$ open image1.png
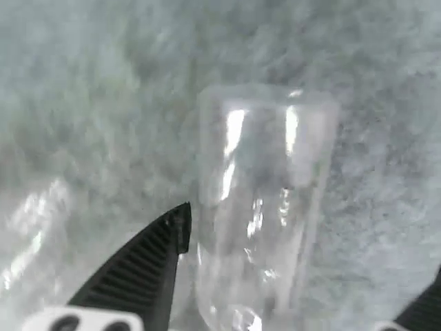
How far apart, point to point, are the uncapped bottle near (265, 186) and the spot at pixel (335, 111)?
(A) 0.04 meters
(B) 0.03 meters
(A)
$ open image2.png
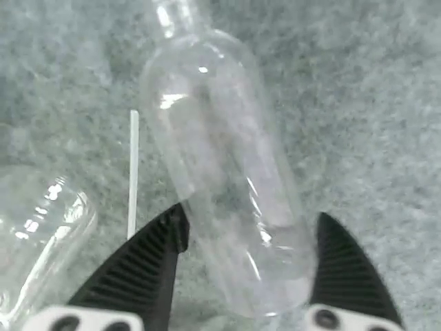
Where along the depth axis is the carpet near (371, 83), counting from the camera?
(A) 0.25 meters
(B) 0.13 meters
(B)
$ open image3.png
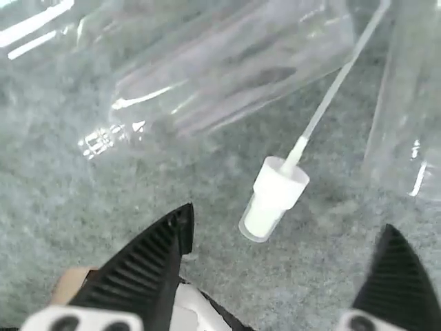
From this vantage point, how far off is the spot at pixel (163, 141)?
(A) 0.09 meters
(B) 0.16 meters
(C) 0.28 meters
(B)
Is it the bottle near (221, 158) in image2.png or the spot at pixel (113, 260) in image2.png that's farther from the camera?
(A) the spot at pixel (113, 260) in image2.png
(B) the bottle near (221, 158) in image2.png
(B)
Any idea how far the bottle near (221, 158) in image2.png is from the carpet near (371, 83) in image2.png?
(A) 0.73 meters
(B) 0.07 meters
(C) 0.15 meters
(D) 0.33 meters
(B)
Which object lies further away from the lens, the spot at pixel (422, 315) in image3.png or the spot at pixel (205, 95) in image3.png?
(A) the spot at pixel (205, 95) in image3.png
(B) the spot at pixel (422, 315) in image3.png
(A)
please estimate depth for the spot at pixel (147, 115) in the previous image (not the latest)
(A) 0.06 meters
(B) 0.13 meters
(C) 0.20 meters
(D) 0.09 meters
(B)
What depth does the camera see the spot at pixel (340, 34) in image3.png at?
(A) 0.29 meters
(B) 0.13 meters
(B)
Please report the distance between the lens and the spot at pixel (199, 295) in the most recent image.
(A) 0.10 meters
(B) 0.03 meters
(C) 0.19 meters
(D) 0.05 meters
(C)
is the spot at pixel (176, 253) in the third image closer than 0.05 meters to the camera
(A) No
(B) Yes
(A)
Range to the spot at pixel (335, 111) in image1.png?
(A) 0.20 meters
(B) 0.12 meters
(B)
